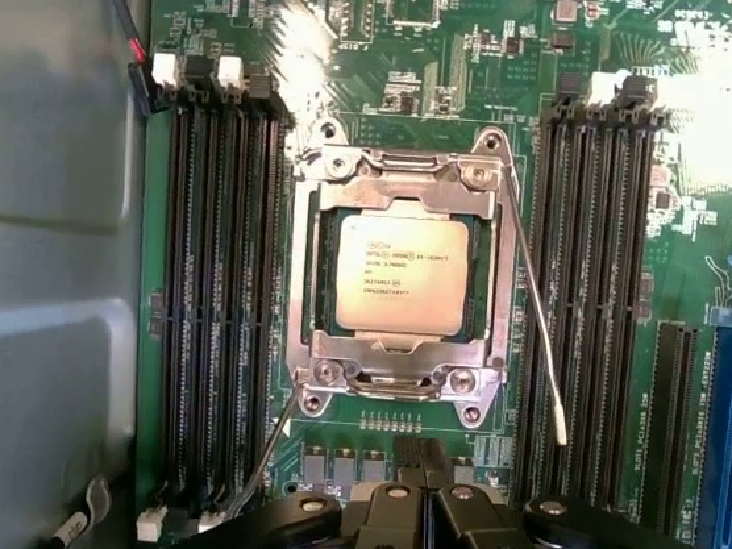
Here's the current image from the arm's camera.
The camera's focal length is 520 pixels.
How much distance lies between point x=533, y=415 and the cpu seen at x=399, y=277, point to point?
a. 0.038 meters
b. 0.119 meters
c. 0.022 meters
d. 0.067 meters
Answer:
d.
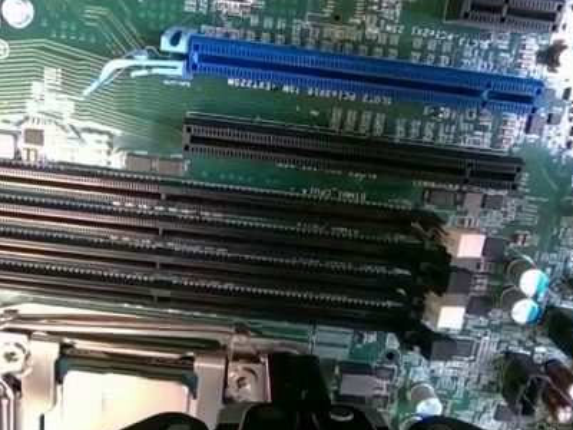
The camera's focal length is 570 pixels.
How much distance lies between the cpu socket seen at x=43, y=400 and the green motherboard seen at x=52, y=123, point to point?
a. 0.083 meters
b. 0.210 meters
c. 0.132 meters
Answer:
a.
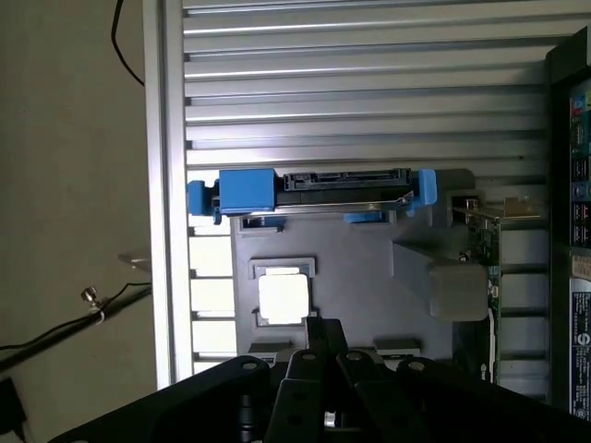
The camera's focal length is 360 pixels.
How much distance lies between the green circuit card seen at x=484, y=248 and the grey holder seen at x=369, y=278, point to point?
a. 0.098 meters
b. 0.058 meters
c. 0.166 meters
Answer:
a.
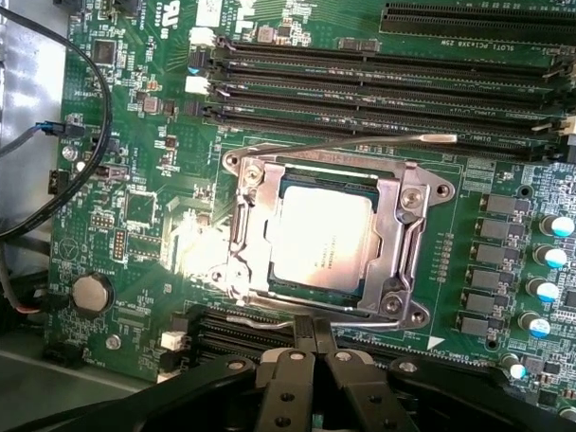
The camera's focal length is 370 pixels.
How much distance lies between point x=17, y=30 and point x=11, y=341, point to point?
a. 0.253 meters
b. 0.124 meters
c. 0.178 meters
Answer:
c.
